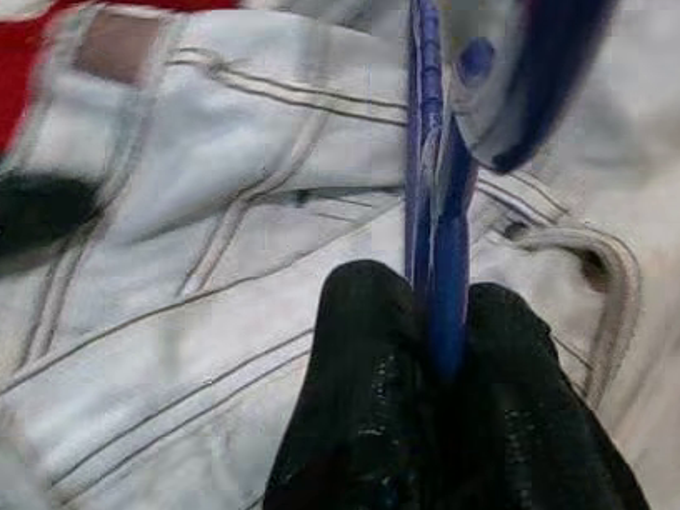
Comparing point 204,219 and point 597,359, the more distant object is point 204,219.
